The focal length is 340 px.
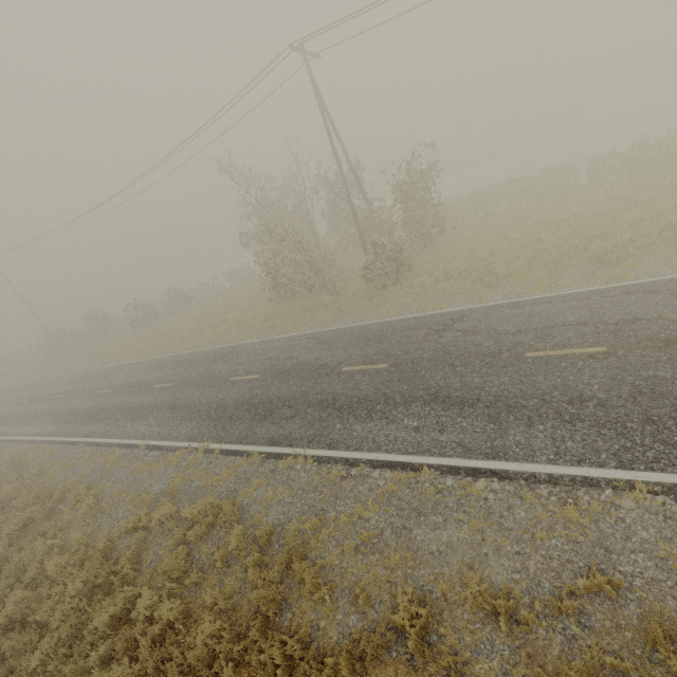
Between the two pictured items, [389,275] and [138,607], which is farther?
[389,275]

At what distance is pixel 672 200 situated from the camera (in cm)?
1437

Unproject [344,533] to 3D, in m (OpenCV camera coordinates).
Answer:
(0.12, 4.09, 7.10)

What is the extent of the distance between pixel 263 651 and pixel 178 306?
34.2 m

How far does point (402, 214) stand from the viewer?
64.0 ft

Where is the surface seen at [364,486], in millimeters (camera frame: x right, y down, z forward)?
(608, 3460, 7938)

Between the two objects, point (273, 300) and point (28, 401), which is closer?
point (273, 300)

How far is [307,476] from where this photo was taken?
29.1ft

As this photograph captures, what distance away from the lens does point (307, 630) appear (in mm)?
5836

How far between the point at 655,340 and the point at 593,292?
3170 millimetres

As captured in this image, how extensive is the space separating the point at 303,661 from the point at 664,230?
1737cm

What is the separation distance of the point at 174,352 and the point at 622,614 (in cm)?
2311

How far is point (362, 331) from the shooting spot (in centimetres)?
1450

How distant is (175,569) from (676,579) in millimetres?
9035

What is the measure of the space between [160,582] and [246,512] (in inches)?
85.7

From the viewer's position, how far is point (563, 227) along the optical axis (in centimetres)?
1602

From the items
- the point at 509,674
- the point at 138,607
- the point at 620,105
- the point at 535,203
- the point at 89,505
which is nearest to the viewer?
the point at 509,674

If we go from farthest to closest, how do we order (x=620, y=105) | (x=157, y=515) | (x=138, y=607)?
(x=620, y=105)
(x=157, y=515)
(x=138, y=607)

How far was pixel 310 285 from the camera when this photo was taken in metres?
21.2

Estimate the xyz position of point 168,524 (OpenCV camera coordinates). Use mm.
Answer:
(-4518, 4940, 9008)

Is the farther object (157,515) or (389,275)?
(389,275)

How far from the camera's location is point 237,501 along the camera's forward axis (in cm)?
897

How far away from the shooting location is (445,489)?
7102 millimetres
